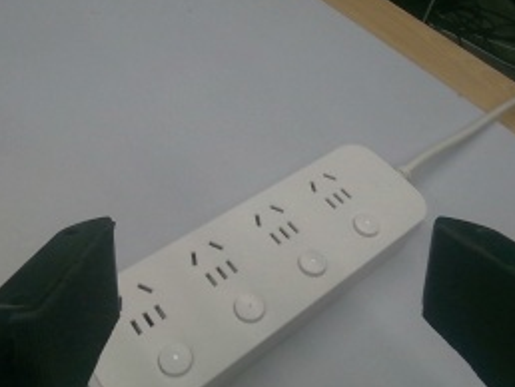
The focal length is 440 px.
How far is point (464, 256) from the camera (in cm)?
8.4
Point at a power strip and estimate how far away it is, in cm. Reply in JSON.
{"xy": [222, 292], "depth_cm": 21.0}
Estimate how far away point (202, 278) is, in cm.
21.3
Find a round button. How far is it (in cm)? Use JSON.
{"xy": [174, 356], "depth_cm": 18.9}
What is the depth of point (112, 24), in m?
0.377
